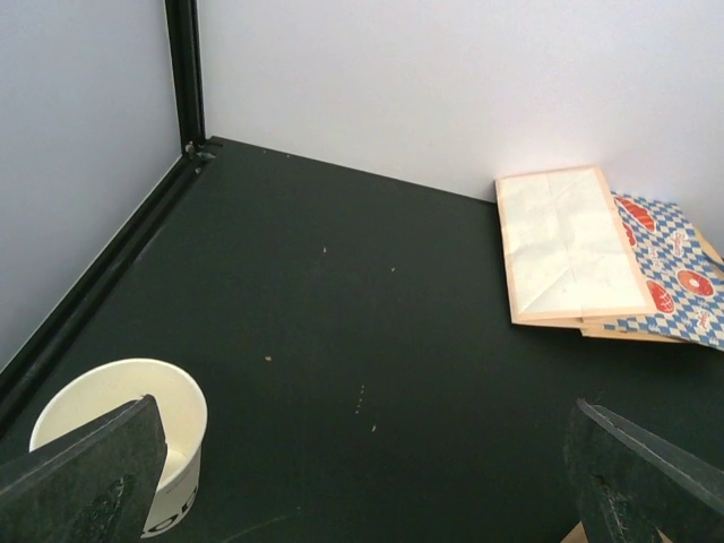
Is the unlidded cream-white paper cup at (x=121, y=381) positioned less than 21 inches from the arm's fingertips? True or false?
True.

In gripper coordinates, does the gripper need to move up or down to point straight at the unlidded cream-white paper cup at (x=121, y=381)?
Down.

